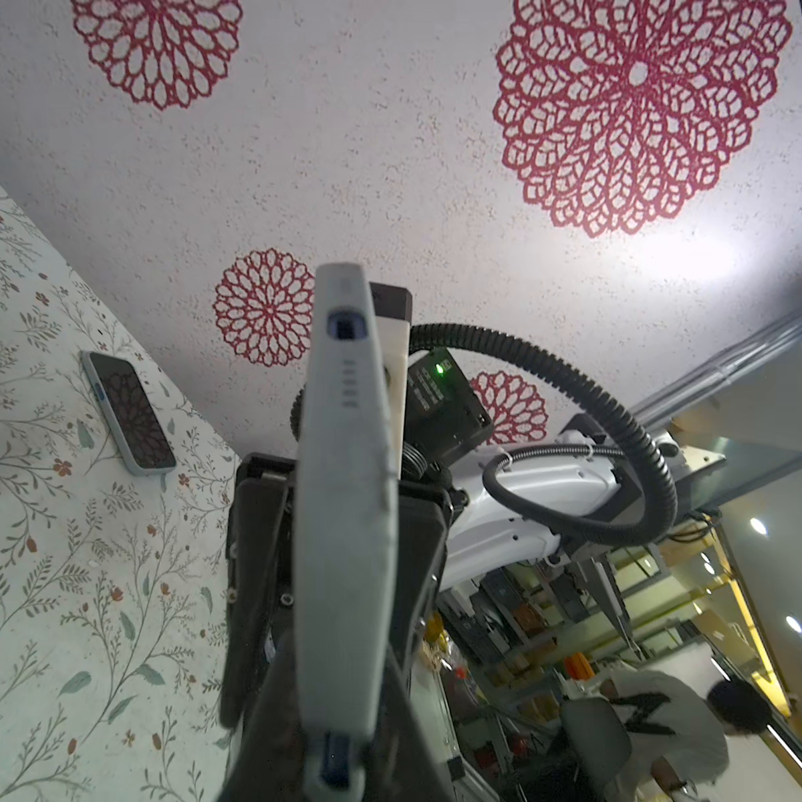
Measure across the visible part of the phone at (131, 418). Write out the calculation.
Actual size ~ 14.6 cm
Edge pixels: (102, 354), (156, 473)
Size in the image = sqrt((156 - 102)**2 + (473 - 354)**2) = 131 px
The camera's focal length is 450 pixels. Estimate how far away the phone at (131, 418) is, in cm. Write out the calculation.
Depth = focal length * actual size / size in the image = 450 * 14.6 / 131 = 50.2 cm
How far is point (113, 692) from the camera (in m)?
0.325
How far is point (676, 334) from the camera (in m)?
0.735
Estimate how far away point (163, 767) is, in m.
0.325
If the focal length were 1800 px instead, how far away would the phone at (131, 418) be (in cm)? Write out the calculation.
Depth = focal length * actual size / size in the image = 1800 * 14.6 / 131 = 200.6 cm
